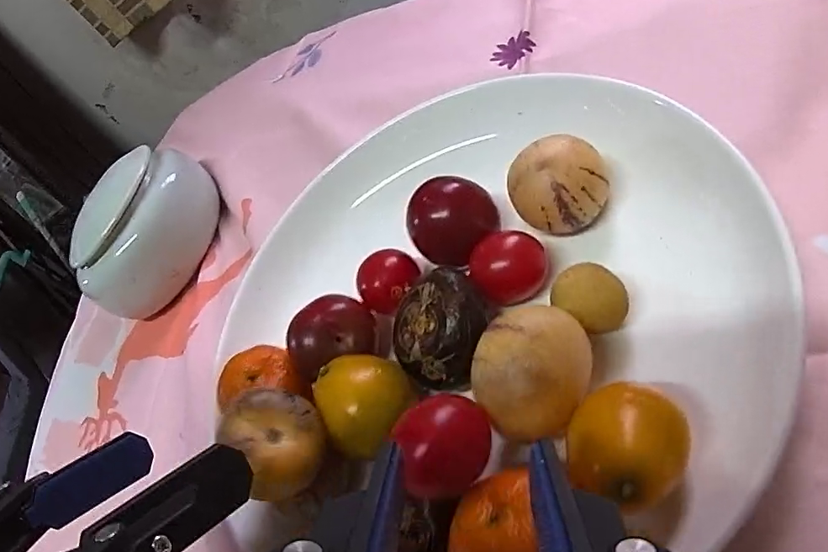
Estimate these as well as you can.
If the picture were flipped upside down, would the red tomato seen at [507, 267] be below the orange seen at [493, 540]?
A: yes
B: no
A
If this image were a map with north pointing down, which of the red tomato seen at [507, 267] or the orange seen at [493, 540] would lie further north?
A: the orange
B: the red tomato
A
